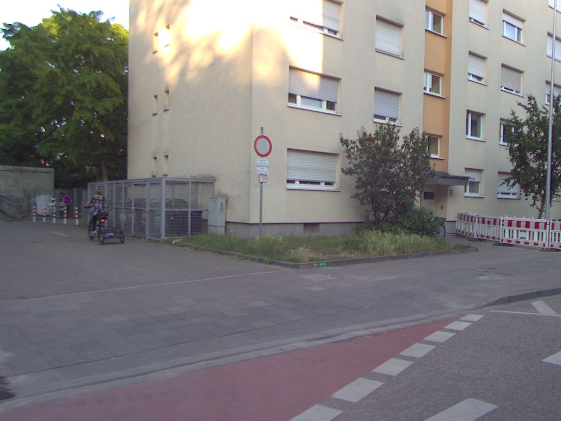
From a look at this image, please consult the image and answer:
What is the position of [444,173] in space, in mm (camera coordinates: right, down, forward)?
(6969, -1506, 19989)

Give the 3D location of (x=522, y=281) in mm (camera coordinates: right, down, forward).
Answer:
(4863, 1367, 9319)

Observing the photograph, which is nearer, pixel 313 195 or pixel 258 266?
pixel 258 266

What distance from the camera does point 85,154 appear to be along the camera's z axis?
25.5 m

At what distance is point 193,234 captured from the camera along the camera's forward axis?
54.1ft

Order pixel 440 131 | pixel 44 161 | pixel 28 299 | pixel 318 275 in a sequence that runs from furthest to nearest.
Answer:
pixel 44 161 > pixel 440 131 > pixel 318 275 > pixel 28 299

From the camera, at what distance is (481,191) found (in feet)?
78.6

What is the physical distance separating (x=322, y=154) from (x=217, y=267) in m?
8.56

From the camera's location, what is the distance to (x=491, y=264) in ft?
38.3

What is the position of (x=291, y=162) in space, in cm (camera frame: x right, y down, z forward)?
(41, -164, 1703)

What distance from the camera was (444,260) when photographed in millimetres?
12404

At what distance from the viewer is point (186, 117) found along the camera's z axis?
65.4ft

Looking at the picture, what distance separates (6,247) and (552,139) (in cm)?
1990

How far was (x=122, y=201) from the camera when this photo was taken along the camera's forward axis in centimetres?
2020

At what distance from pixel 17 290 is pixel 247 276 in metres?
3.72

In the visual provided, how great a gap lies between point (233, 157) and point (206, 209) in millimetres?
2670

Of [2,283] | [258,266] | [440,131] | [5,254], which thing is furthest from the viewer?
[440,131]

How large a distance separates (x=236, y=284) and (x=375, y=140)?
948 cm

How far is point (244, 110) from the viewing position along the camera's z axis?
1622 centimetres

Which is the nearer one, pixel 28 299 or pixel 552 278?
pixel 28 299

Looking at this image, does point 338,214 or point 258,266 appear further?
point 338,214

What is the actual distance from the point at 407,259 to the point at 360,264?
5.76 ft

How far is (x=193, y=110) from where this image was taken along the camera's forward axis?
63.6ft
